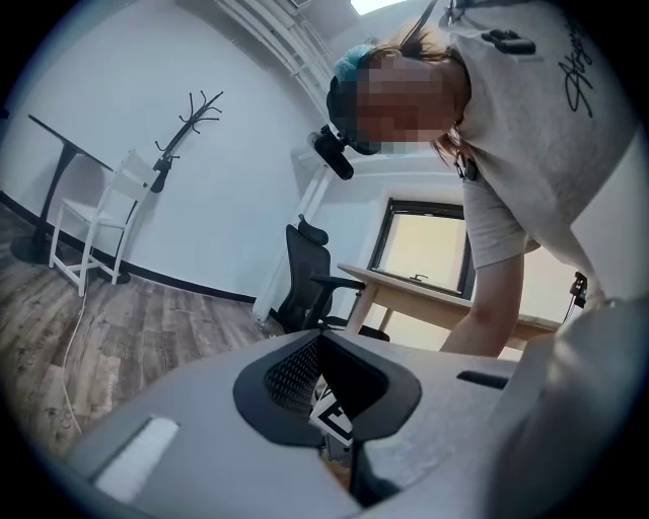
Measured from the camera, point x=281, y=159 is 1.67 m away.
Out of point x=437, y=257 and point x=195, y=350, the one further from the camera is point x=437, y=257.
The picture puts point x=409, y=265 at a depth of 1.37 m.
As far as I can tell, point x=395, y=275 is 1.39 m from the camera.
From the viewpoint of this photo, point x=342, y=203 is 1.68 m away.
Measured point to point, point x=224, y=328 and point x=409, y=265 are 1.72 m apart.
The camera depth at point x=224, y=328 is 1.01 m.
